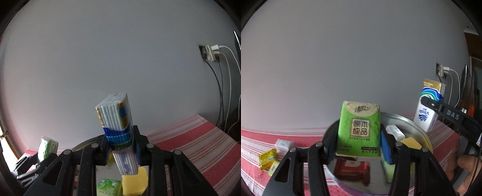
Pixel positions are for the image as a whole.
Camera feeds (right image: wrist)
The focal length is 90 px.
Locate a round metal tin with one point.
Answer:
[418,128]

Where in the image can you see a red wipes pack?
(352, 170)

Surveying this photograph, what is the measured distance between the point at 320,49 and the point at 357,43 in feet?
0.407

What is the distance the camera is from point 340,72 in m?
0.295

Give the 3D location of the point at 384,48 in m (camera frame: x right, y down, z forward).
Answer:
(0.094, -0.195, 0.299)

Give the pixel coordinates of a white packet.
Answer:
(283, 145)

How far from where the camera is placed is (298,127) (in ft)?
1.091

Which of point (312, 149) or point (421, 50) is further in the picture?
point (421, 50)

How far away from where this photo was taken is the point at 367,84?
1.120 ft

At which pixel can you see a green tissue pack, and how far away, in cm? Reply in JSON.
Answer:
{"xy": [359, 128], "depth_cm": 9.6}

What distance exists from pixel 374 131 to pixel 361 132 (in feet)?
0.047

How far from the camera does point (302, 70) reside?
255mm

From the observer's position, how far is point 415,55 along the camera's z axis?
1.156 feet

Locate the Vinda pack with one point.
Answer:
[427, 110]

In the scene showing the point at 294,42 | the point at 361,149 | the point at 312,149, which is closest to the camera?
the point at 312,149

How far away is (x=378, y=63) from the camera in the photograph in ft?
1.043

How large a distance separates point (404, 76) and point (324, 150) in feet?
1.361

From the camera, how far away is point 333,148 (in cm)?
7.8

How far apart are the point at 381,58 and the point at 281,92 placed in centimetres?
39.7

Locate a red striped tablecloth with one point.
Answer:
(259, 137)

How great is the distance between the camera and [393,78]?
1.185 ft

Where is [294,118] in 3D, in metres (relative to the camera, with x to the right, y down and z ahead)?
(-0.266, 0.072, 0.312)

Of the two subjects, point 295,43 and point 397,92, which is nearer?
point 295,43
